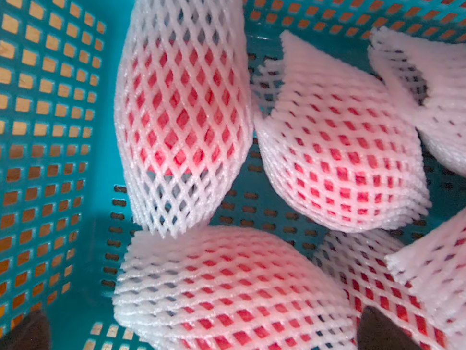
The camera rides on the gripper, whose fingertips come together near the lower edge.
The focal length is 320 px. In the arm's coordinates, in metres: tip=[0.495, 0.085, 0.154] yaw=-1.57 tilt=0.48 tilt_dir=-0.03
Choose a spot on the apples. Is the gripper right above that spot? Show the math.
Apples: pixel (184, 120)
Spot straight below the gripper: (204, 251)
Offset right in the picture ≈ -0.010 m
Offset up in the picture ≈ 0.061 m
Picture right, in the arm's axes = (cos(yaw), sin(yaw)) = (cos(-1.57), sin(-1.57)) = (0.001, -1.000)
Picture up, in the arm's axes = (-sin(yaw), cos(yaw)) = (1.000, 0.001)
Move = offset right * picture right + offset up * picture up = -0.010 * (0.001, -1.000) + 0.061 * (1.000, 0.001) = (0.061, 0.010) m
Target = tip + move = (0.495, 0.085) + (0.061, 0.010) = (0.556, 0.095) m
Distance to move = sqrt(0.061^2 + 0.010^2) = 0.062 m
Lined up (within 0.02 m)? 0.062 >= 0.02, so no
